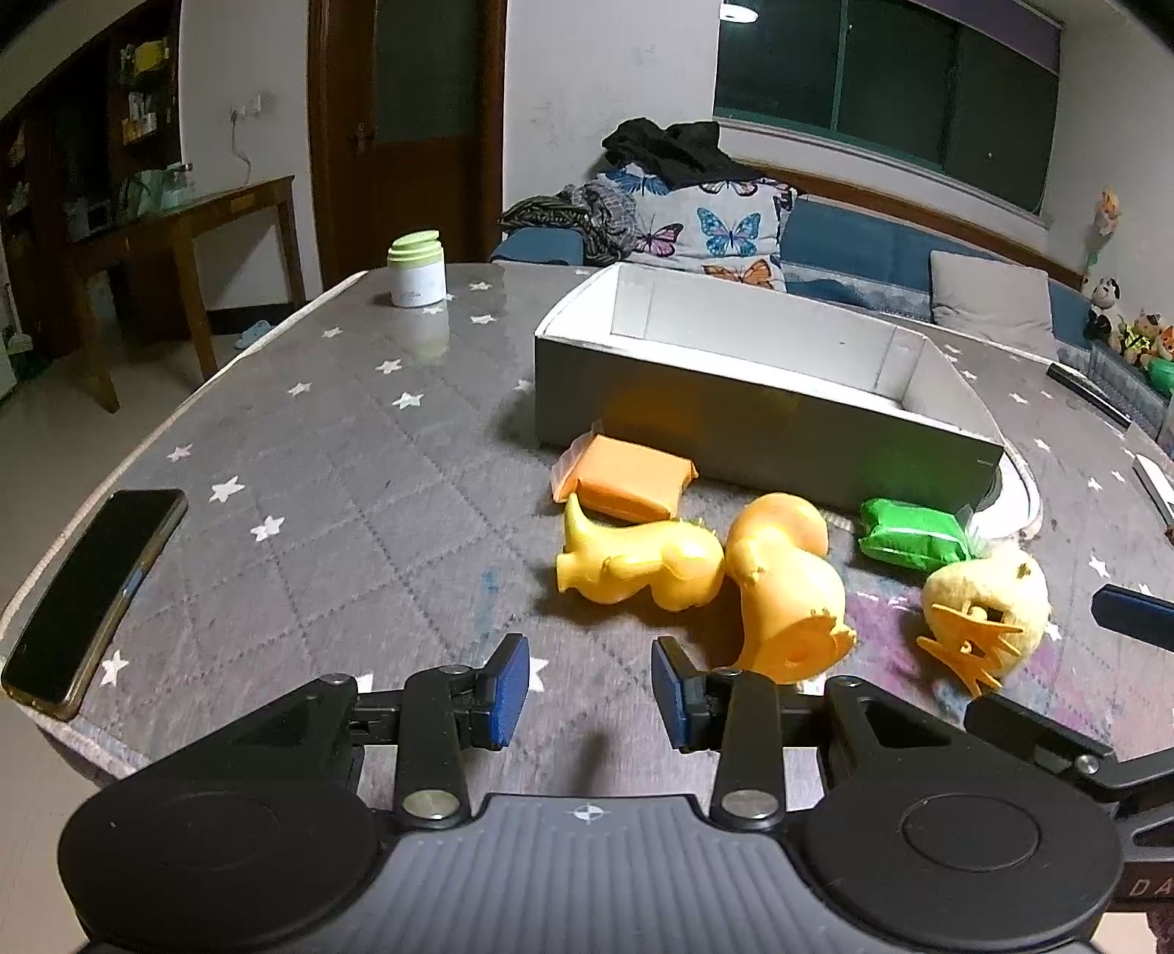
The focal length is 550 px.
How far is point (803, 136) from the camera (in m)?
1.916
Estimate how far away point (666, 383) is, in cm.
27.7
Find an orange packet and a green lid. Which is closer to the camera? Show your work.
Orange packet: at (628, 478), depth ≈ 27.4 cm
Green lid: at (417, 246), depth ≈ 49.8 cm
Compare the depths: 27.4 < 49.8
Closer: orange packet
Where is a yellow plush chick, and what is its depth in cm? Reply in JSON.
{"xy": [987, 610], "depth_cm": 19.1}
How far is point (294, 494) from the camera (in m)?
0.288
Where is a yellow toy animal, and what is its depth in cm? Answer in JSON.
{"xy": [639, 566], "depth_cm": 21.2}
